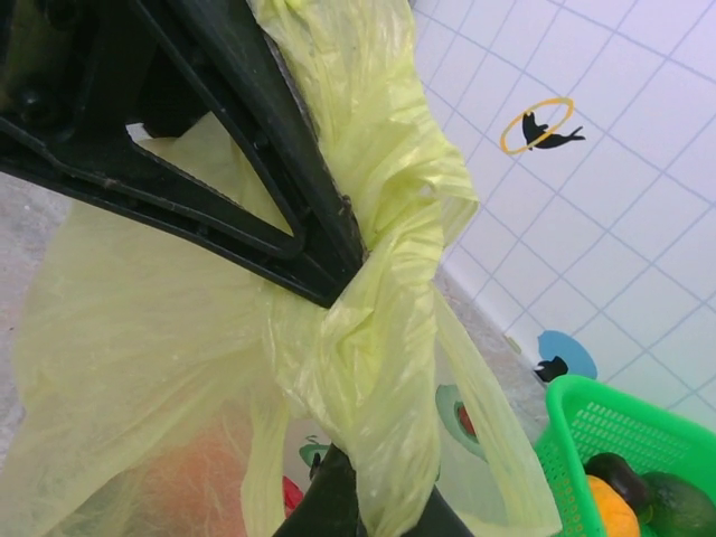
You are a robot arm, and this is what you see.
Prompt: The loose knot seen at (x=375, y=308) is less than 0.067m from camera, true? Answer yes or no.
Response: no

Prompt: distance from camera to the point at (x=479, y=269)?
Response: about 0.673m

Prompt: Need depth of the point at (x=564, y=187) from the camera.
Response: about 0.568m

Prompt: Distance of the point at (x=247, y=128) from the lens?
Response: about 0.072m

Prompt: What is the depth separation between the point at (x=274, y=245) and the point at (x=627, y=172), the farther of the two?
Response: about 0.430m

Prompt: I'd like the distance from the camera to the point at (x=647, y=203).
Response: about 0.498m

Prompt: Looking at this photo, what's the depth of the point at (x=563, y=436)?
Response: about 0.352m

